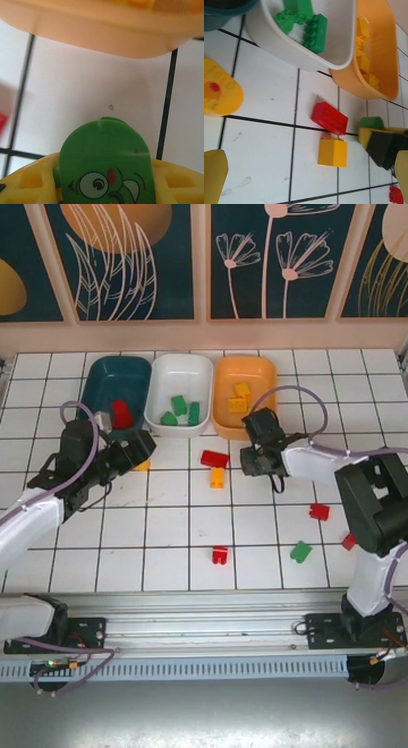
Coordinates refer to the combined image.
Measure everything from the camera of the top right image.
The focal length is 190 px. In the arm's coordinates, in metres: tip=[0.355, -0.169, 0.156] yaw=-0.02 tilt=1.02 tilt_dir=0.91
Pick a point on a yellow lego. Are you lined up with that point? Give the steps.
Yellow lego: pixel (207, 92)
Spot straight below the gripper: (213, 152)
Error right in the picture ≈ -0.022 m
Error up in the picture ≈ 0.054 m
Picture right, in the arm's axes = (cos(yaw), sin(yaw)) = (cos(-0.02), sin(-0.02)) = (1.000, -0.020)
Picture up, in the arm's axes = (-sin(yaw), cos(yaw)) = (0.020, 1.000)
Move = error right × picture right + error up × picture up = -0.022 × (1.000, -0.020) + 0.054 × (0.020, 1.000) = (-0.021, 0.054) m
Target = tip + move = (0.355, -0.169) + (-0.021, 0.054) = (0.334, -0.115) m
Length of the move = √((-0.021)² + 0.054²) = 0.058 m
Lined up (within 0.02 m)? 0.058 ≥ 0.02, so no
